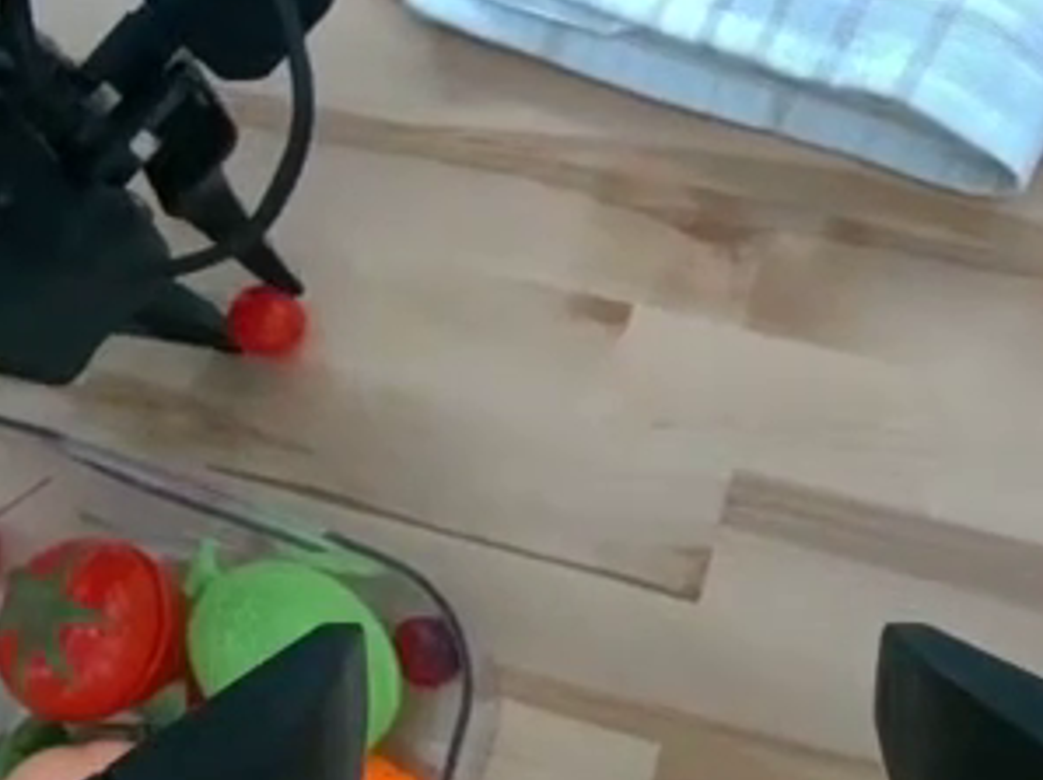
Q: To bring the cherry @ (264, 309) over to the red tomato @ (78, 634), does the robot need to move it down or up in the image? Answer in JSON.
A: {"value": "down"}
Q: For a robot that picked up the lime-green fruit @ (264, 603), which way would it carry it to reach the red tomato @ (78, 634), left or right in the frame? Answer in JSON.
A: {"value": "left"}
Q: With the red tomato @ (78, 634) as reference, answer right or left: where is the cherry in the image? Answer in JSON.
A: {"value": "right"}
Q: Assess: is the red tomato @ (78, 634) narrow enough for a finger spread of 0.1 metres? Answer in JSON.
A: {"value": true}
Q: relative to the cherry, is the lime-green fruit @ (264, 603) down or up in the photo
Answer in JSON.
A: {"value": "down"}
